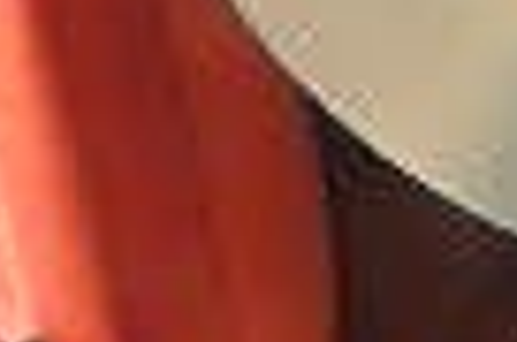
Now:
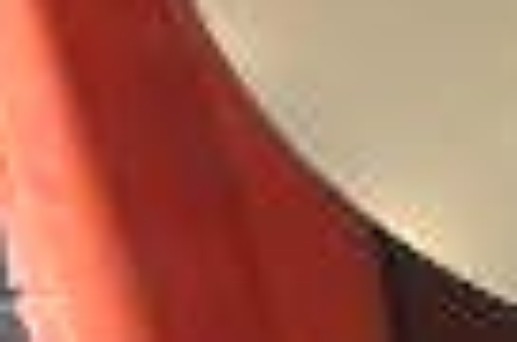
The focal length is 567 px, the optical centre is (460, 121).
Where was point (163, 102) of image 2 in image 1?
[125, 25]
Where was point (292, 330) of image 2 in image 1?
[239, 267]
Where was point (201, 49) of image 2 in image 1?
out of view
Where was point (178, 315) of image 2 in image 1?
[126, 241]
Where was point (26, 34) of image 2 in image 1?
out of view
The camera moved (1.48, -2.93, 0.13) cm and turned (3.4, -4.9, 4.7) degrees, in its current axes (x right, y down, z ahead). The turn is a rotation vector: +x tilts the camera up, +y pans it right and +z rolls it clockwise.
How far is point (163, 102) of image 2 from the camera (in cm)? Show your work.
In image 1: (125, 25)
Lens distortion: too large to triangulate
Depth ≈ 81.8 cm
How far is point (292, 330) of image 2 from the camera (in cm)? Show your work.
In image 1: (239, 267)
Lens distortion: too large to triangulate
Depth ≈ 89.8 cm
